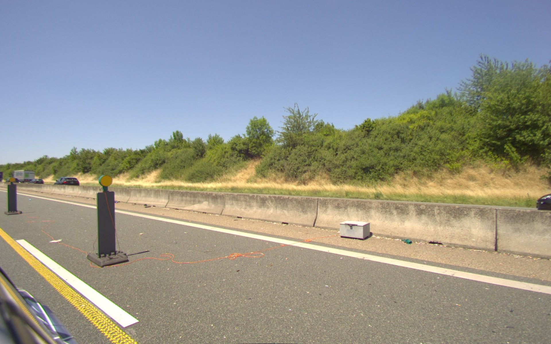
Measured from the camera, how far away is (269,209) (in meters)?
9.20

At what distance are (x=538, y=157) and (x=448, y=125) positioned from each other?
7128 millimetres

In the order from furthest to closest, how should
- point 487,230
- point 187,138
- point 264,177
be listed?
point 187,138 → point 264,177 → point 487,230

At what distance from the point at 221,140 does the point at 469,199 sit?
5090cm

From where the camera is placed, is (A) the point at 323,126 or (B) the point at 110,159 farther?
(B) the point at 110,159

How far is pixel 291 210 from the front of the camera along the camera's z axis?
8638 millimetres

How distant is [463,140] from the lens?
26.8 m

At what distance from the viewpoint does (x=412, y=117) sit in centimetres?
3029

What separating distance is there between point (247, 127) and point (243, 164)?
5536 mm

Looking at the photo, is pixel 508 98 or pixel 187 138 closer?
pixel 508 98

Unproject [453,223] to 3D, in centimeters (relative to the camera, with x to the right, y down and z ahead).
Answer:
(374, 105, 587)

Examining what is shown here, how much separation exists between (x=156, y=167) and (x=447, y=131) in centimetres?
5594

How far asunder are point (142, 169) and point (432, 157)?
56.7 meters

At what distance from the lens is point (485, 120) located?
24711 millimetres

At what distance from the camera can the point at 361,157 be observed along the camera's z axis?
29282 mm

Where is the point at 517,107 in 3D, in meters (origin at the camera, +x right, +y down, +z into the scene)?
(19.57, -4.96, 22.77)

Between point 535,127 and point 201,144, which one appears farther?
point 201,144

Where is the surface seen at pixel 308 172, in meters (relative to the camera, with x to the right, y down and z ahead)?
(4.45, 0.12, 34.10)

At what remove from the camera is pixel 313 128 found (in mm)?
39971

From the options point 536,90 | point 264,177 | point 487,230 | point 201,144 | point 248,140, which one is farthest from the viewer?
point 201,144

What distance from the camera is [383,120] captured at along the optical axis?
33001 millimetres

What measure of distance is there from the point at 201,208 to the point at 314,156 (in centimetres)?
2577

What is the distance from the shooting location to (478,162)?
25088 millimetres
